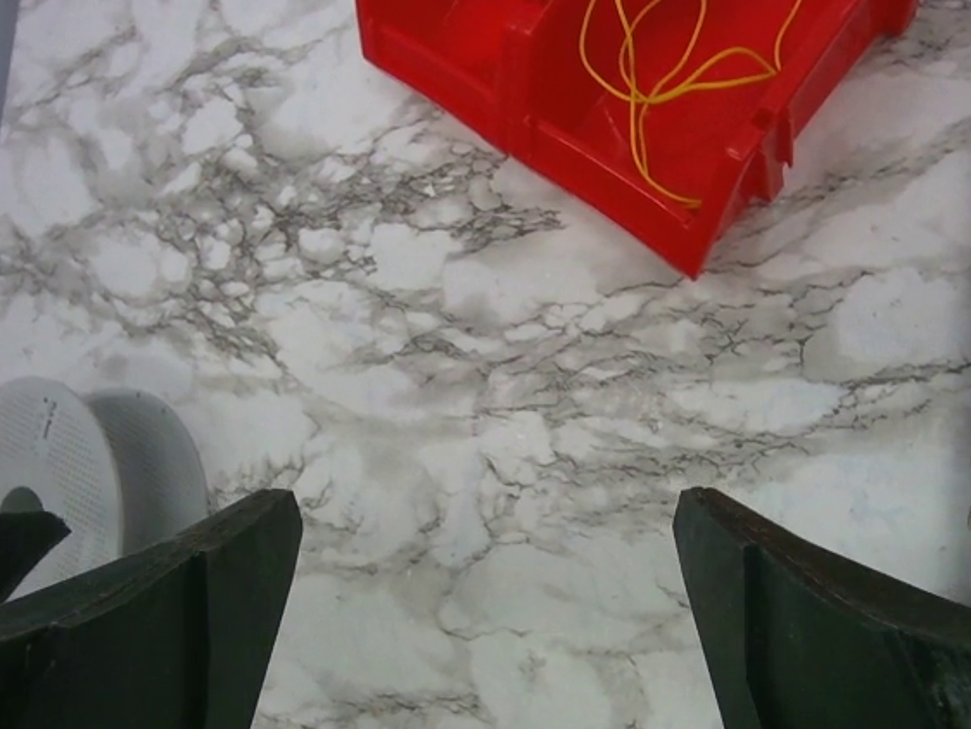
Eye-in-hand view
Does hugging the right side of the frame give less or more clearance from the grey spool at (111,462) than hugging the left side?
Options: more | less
more
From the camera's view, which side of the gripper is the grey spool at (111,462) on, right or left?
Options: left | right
left
